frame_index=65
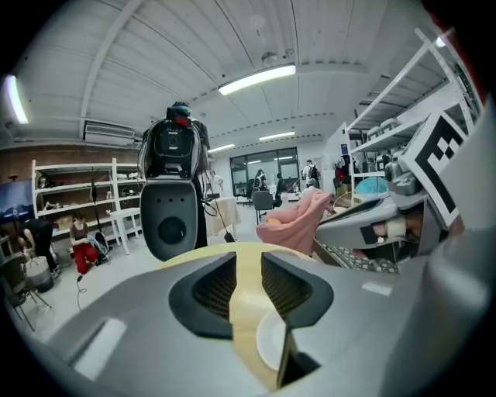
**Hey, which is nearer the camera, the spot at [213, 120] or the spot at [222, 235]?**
the spot at [222, 235]

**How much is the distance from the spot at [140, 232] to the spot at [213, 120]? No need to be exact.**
3.8 m

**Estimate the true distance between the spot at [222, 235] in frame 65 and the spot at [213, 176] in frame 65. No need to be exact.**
2.8 m

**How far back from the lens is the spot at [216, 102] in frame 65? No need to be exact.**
2.2 m

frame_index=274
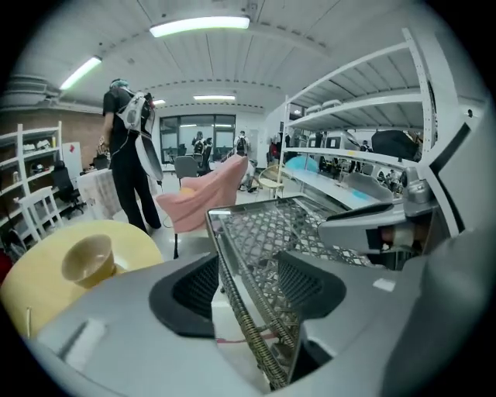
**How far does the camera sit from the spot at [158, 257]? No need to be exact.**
0.2 m

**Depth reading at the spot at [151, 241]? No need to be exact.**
0.2 m

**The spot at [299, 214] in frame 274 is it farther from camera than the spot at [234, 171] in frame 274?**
no

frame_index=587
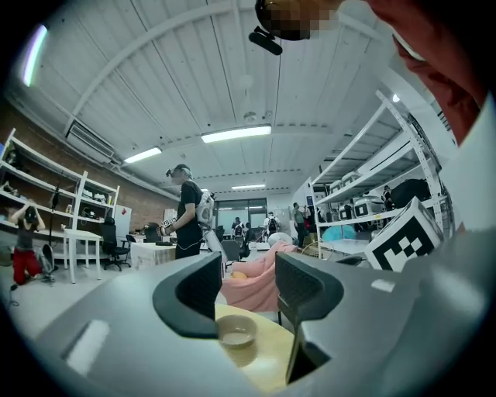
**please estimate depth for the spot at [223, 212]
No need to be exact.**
5.4 m

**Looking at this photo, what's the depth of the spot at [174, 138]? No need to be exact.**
2.2 m

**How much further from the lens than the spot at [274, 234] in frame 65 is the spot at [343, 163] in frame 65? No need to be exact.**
2.9 m

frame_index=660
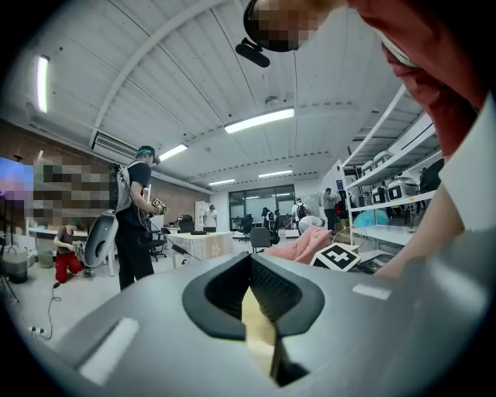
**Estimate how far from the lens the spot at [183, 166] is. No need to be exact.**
3.7 m

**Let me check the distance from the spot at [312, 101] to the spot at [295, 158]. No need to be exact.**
2.4 m

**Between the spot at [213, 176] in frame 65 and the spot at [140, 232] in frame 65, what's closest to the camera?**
the spot at [140, 232] in frame 65

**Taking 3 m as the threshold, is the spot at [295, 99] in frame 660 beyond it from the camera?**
no

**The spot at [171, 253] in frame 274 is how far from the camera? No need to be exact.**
1.0 m

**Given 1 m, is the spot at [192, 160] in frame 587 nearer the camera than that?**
no

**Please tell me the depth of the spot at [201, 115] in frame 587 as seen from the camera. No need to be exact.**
1.7 m

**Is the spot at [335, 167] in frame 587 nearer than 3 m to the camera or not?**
yes

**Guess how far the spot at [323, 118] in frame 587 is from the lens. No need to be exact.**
1.8 m

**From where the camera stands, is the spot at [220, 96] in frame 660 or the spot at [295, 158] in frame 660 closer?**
the spot at [220, 96] in frame 660

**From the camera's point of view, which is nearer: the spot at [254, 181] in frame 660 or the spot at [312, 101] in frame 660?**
the spot at [312, 101] in frame 660

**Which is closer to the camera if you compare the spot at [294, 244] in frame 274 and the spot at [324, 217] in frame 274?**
the spot at [294, 244] in frame 274

